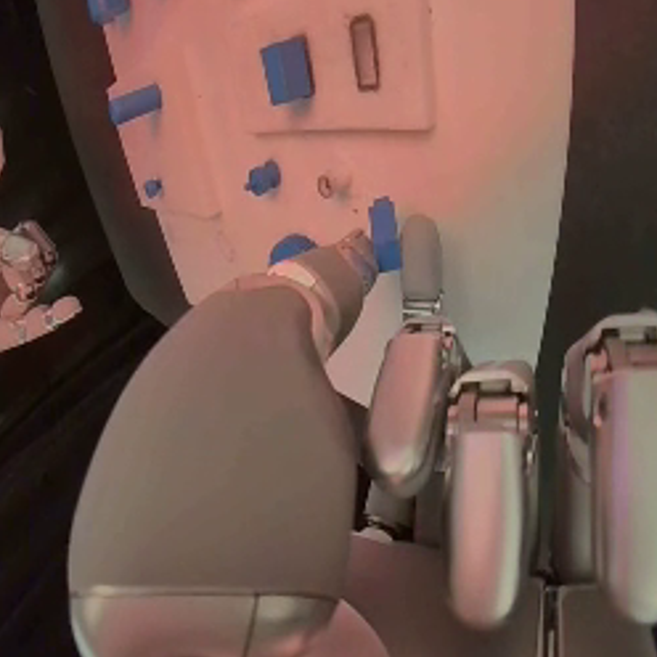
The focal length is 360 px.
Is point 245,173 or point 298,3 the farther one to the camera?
point 245,173

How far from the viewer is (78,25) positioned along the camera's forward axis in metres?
0.308

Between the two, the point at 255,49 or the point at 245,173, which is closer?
the point at 255,49

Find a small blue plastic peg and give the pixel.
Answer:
(385, 234)

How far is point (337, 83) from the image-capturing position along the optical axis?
0.146 metres

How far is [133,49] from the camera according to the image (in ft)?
0.821

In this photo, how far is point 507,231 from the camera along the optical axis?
0.132 metres

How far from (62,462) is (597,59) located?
108.4 cm

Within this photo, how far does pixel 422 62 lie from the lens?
11.9 cm

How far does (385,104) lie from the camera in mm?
136

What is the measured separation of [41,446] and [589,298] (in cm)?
116.9

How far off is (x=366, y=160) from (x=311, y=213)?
52 mm

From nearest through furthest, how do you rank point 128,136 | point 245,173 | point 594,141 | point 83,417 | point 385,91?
point 594,141, point 385,91, point 245,173, point 128,136, point 83,417

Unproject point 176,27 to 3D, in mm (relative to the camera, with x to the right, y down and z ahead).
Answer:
(-109, -167, 205)

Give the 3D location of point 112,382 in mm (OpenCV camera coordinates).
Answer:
(-669, 133, 993)

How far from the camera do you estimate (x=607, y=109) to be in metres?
0.087

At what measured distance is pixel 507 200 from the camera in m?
0.127

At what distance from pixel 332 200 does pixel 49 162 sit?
3.704ft
